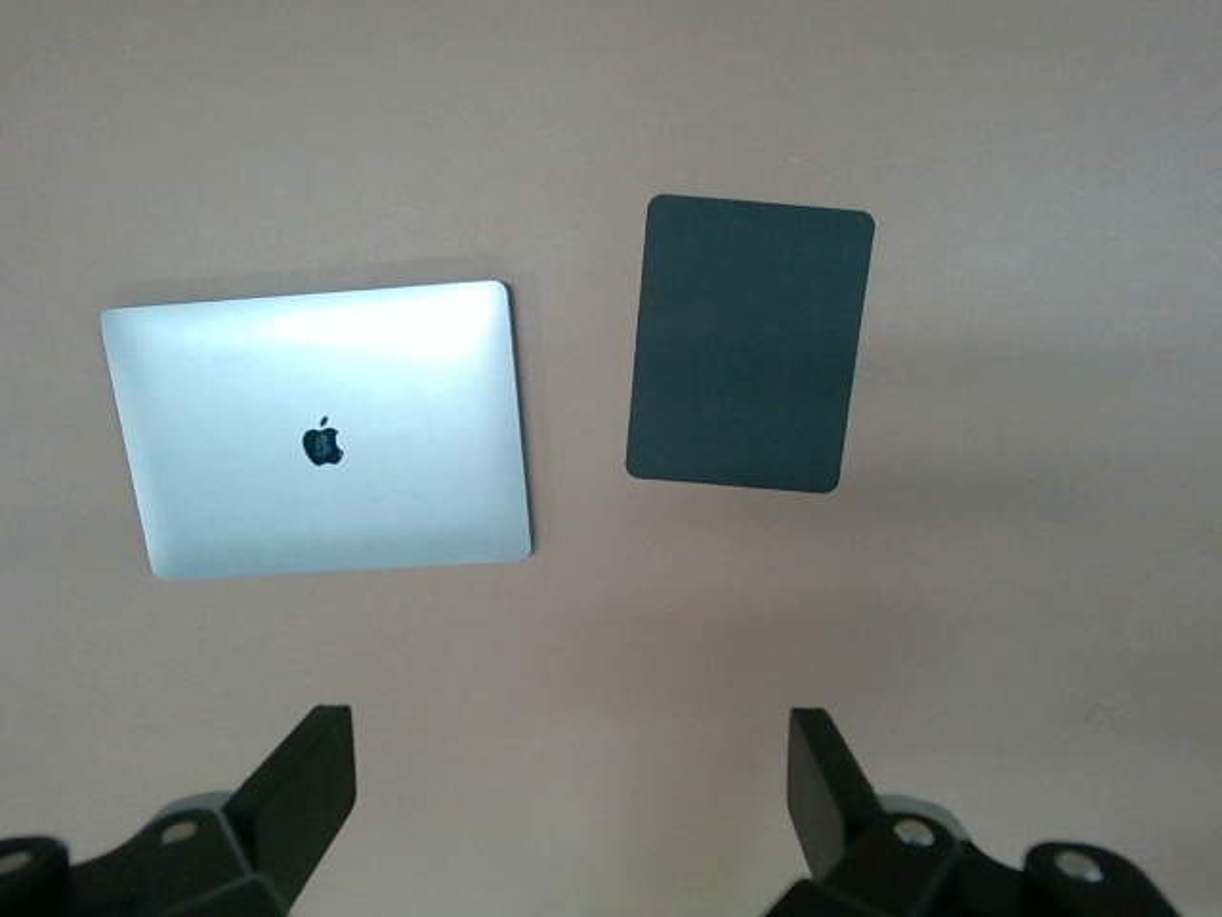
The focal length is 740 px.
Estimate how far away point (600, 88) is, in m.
0.516
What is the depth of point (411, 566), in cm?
58.2
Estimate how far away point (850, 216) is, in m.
0.530
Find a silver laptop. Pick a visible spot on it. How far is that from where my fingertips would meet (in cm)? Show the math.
Where the fingertips would meet: pixel (570, 746), depth ≈ 16.4 cm
Silver laptop: pixel (329, 430), depth ≈ 55.9 cm
Forward = object depth - fingertip depth = 55.9 - 16.4 = 39.5 cm
Right of the fingertips ≈ -20.8 cm
Down from the fingertips ≈ -8.9 cm
Straight-line distance = √(forward² + right² + down²) = √(39.5² + (-20.8)² + (-8.9)²) = 45.5 cm
